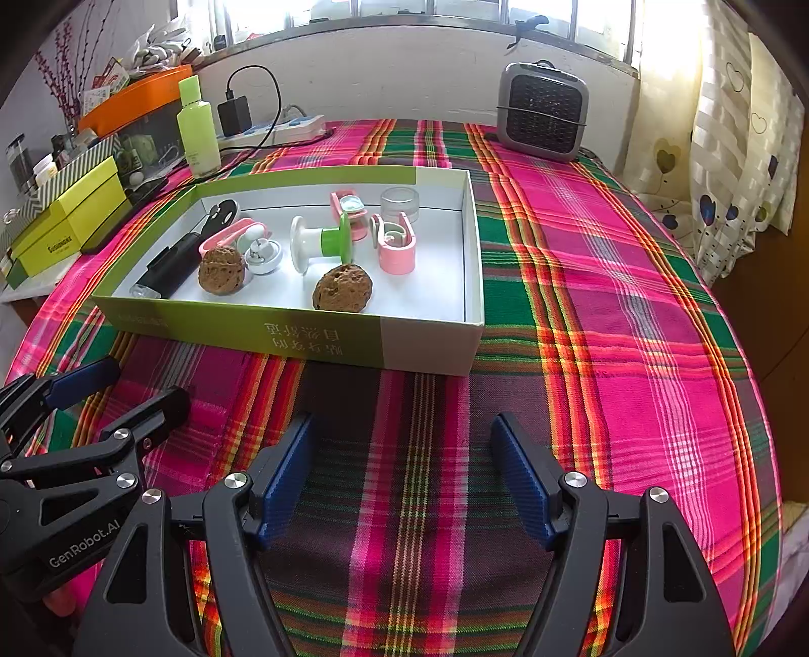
Ignore everything else; how wide is the pink clip seen at x=394, y=240?
A: 2.4 cm B: 1.2 cm
A
Which of the two, the green box seen at x=363, y=338 or the green bottle, is further from the camera?
A: the green box B: the green bottle
B
